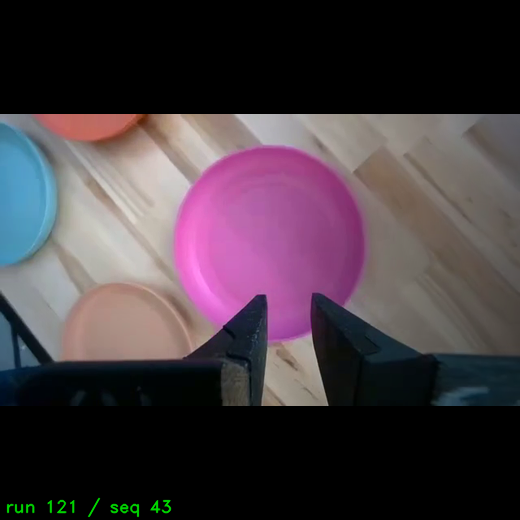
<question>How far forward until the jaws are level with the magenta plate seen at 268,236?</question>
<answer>18 cm.</answer>
